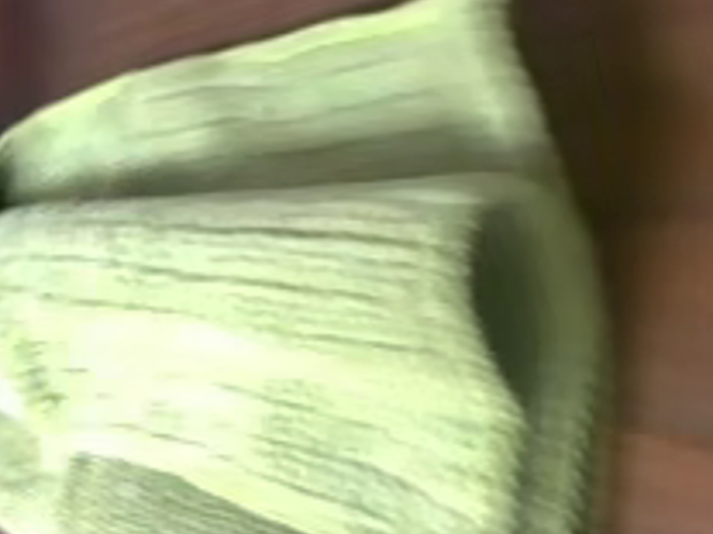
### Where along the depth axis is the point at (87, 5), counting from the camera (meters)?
0.323

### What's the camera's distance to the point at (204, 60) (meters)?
0.251

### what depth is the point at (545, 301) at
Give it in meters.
0.159

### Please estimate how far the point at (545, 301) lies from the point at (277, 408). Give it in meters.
0.060

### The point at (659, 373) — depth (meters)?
0.155

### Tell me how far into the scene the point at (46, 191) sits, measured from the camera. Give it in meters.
0.312

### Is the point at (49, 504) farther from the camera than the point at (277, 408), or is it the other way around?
point at (49, 504)

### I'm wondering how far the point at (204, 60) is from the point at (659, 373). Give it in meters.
0.134

